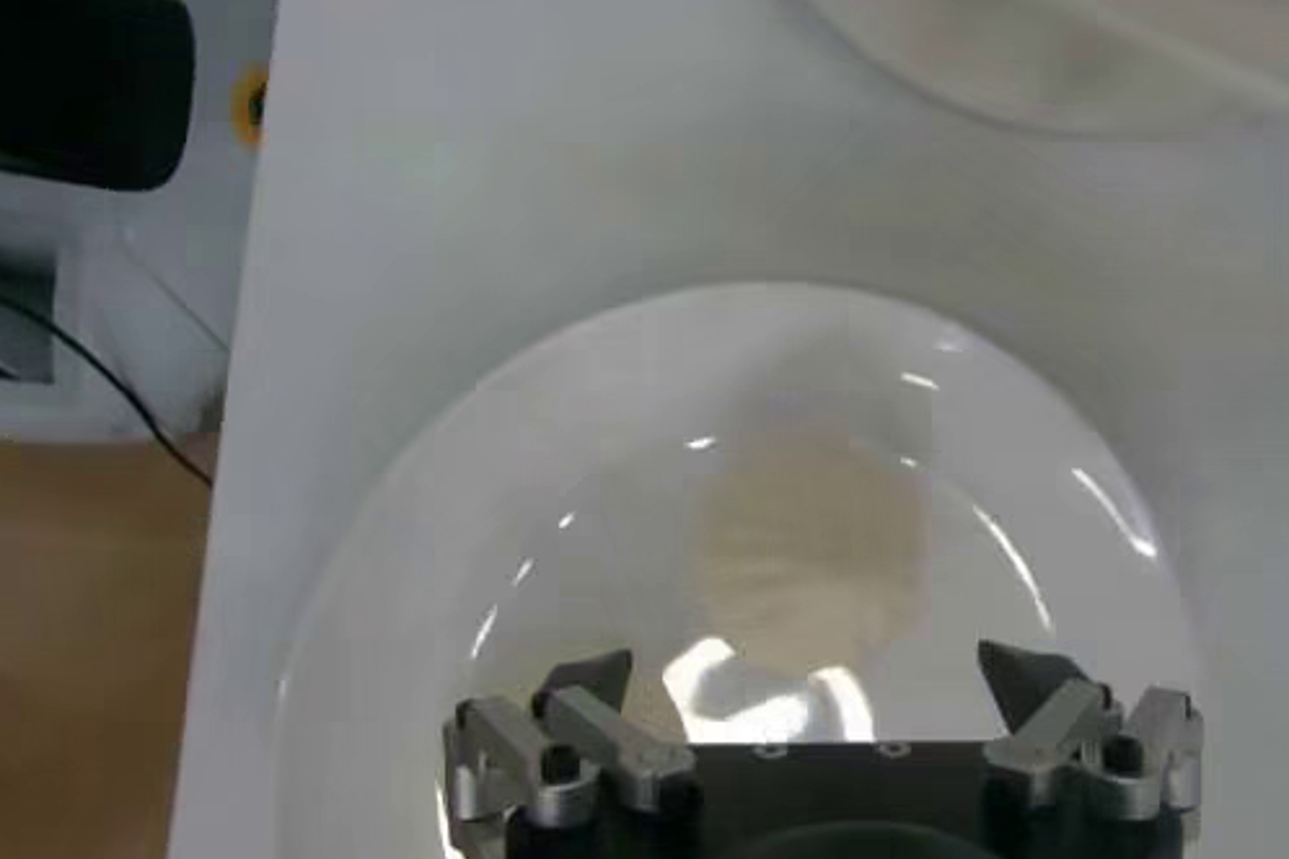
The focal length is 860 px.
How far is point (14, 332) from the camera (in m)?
0.702
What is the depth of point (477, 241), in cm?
28.7
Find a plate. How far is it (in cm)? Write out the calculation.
Location: (762, 487)
Endpoints: (279, 705), (1095, 436)
Size in pixels = sqrt((1095 - 279)**2 + (705 - 436)**2) = 859 px
Physical size ~ 27.9 cm
Depth = focal length * physical size / size in pixels = 860 * 27.9 / 859 = 27.9 cm
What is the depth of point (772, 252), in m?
0.307
